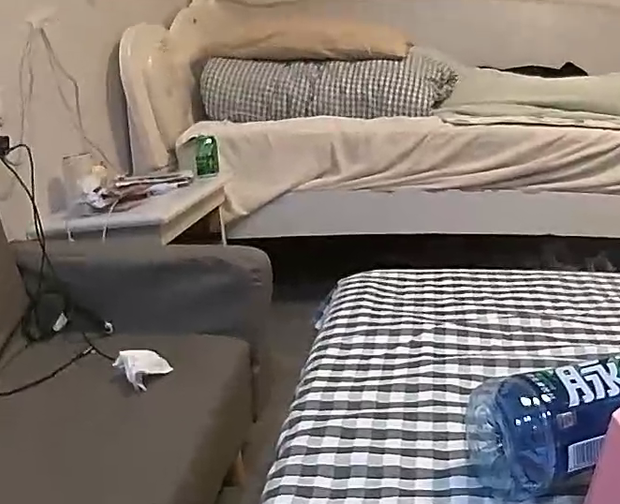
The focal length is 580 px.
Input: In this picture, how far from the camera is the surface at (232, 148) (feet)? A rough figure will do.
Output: 6
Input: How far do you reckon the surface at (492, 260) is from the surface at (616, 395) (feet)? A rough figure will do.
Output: 6
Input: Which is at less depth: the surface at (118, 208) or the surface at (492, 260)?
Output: surface at (118, 208)
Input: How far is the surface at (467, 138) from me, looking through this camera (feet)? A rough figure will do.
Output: 5
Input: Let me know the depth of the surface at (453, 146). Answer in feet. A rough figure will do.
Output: 5
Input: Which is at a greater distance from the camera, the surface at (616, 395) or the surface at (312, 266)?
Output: surface at (312, 266)
